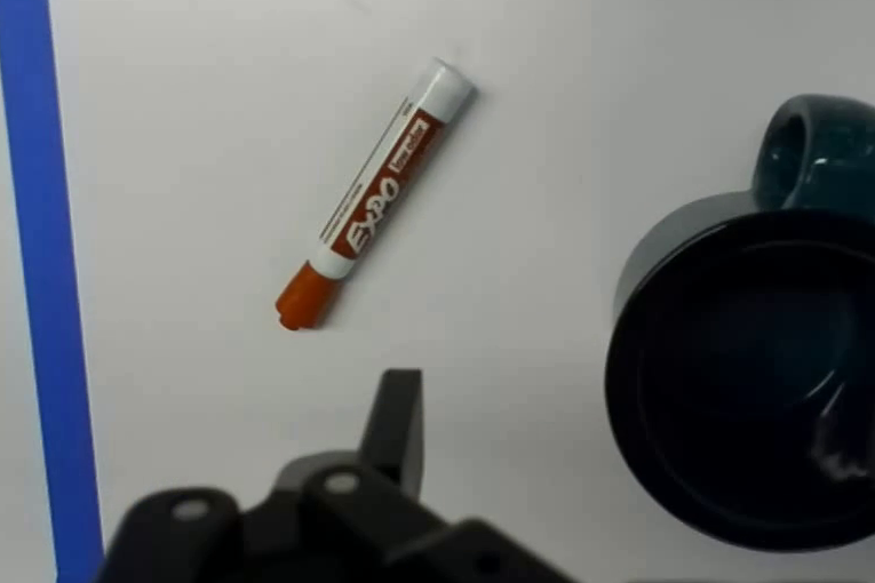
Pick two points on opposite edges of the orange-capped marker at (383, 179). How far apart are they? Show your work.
Real span ≈ 12.2 cm
Endpoints: (284, 327), (457, 70)
Span in pixels = √((457 − 284)² + (327 − 70)²) = 310 px
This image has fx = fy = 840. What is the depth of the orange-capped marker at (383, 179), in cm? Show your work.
Depth = focal length × real span / span in pixels = 840 × 12.2 / 310 = 33.1 cm
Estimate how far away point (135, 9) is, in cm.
32.1
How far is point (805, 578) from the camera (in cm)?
34.8
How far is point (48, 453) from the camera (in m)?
0.373
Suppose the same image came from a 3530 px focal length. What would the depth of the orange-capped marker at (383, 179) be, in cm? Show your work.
Depth = focal length × real span / span in pixels = 3530 × 12.2 / 310 = 138.9 cm
